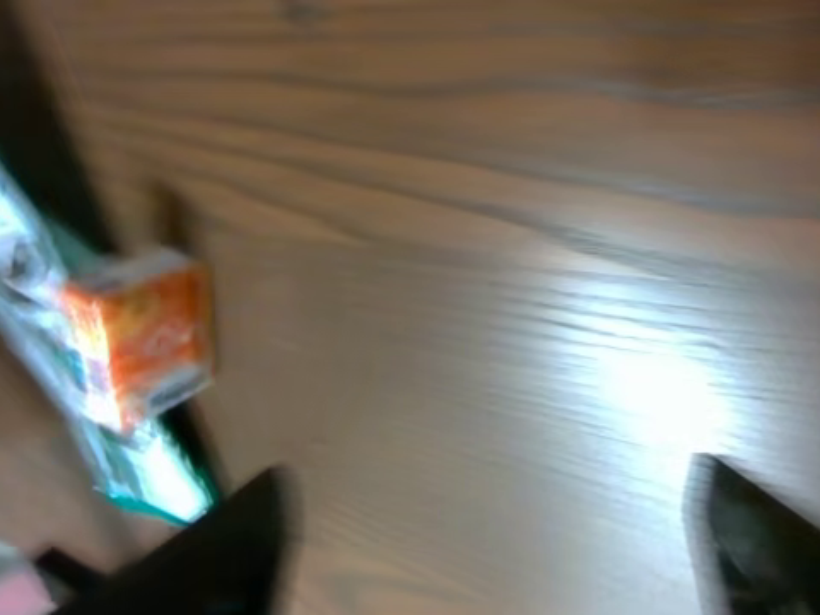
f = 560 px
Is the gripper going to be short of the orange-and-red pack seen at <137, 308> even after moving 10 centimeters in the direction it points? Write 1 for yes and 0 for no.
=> 1
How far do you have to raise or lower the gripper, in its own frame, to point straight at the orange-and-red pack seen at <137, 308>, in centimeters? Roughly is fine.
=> The gripper should go 3 centimeters down.
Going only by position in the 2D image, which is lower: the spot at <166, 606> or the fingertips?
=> The spot at <166, 606> is lower in the 2D image.
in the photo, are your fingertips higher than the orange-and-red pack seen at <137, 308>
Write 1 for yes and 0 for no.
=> 0.
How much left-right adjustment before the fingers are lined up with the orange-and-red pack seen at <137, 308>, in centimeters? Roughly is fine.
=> Looks like 15 centimeters to the left.
